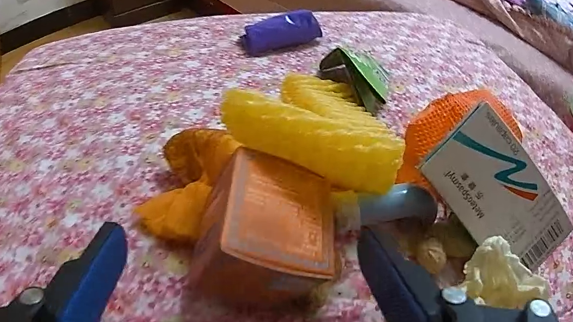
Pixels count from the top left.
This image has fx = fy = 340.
1. Against the orange rectangular cardboard box seen at <266, 244>, is the purple wrapper down or up in the picture?
up
2. The orange rectangular cardboard box seen at <266, 244> is the target. Does the purple wrapper need to go farther from the camera or closer to it to reach it? Answer with one word.
closer
